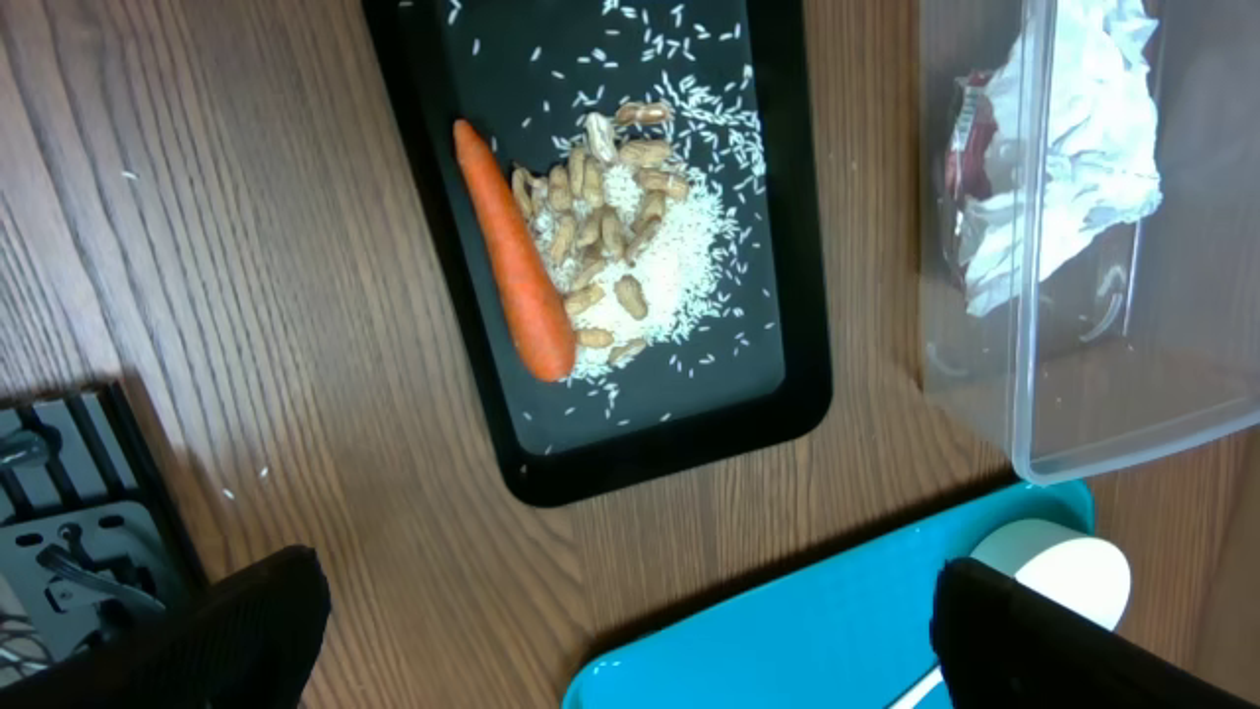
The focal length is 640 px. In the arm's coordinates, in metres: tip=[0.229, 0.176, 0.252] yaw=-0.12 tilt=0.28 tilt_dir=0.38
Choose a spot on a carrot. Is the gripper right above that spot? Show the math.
Carrot: pixel (540, 327)
Where the gripper would land: (515, 274)
Gap right in the image ≈ 0.011 m
Gap up in the image ≈ -0.027 m
Image right, in the arm's axes = (cos(yaw), sin(yaw)) = (cos(-0.12), sin(-0.12)) = (0.993, -0.120)
Image up, in the arm's axes = (-sin(yaw), cos(yaw)) = (0.120, 0.993)
Move = gap right × image right + gap up × image up = 0.011 × (0.993, -0.120) + (-0.027) × (0.120, 0.993) = (0.008, -0.028) m
Target = tip + move = (0.229, 0.176) + (0.008, -0.028) = (0.237, 0.148) m
Distance to move = √(0.008² + (-0.028)²) = 0.029 m
Lined up (within 0.02 m)? 0.029 ≥ 0.02, so no
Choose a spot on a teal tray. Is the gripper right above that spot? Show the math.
Teal tray: pixel (816, 641)
Where the gripper would land: (515, 274)
Gap right in the image ≈ 0.208 m
Gap up in the image ≈ -0.284 m
Image right, in the arm's axes = (cos(yaw), sin(yaw)) = (cos(-0.12), sin(-0.12)) = (0.993, -0.120)
Image up, in the arm's axes = (-sin(yaw), cos(yaw)) = (0.120, 0.993)
Move = gap right × image right + gap up × image up = 0.208 × (0.993, -0.120) + (-0.284) × (0.120, 0.993) = (0.172, -0.307) m
Target = tip + move = (0.229, 0.176) + (0.172, -0.307) = (0.401, -0.131) m
Distance to move = √(0.172² + (-0.307)²) = 0.352 m
Lined up (within 0.02 m)? 0.352 ≥ 0.02, so no
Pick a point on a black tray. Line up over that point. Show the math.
Black tray: pixel (751, 402)
Where the gripper would land: (515, 274)
Gap right in the image ≈ 0.141 m
Gap up in the image ≈ -0.088 m
Image right, in the arm's axes = (cos(yaw), sin(yaw)) = (cos(-0.12), sin(-0.12)) = (0.993, -0.120)
Image up, in the arm's axes = (-sin(yaw), cos(yaw)) = (0.120, 0.993)
Move = gap right × image right + gap up × image up = 0.141 × (0.993, -0.120) + (-0.088) × (0.120, 0.993) = (0.129, -0.104) m
Target = tip + move = (0.229, 0.176) + (0.129, -0.104) = (0.358, 0.072) m
Distance to move = √(0.129² + (-0.104)²) = 0.166 m
Lined up already (within 0.02 m)? 0.166 ≥ 0.02, so no
